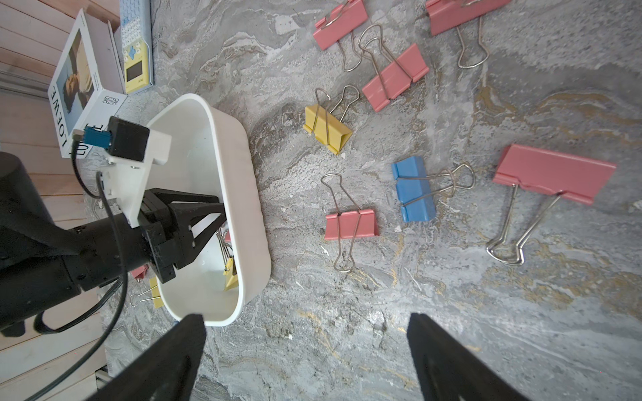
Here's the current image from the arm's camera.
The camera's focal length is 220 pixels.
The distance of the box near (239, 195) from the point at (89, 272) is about 14.2 centimeters.
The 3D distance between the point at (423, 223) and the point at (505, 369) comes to 12.0 centimeters.
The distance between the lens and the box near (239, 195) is 24.4 centimeters.
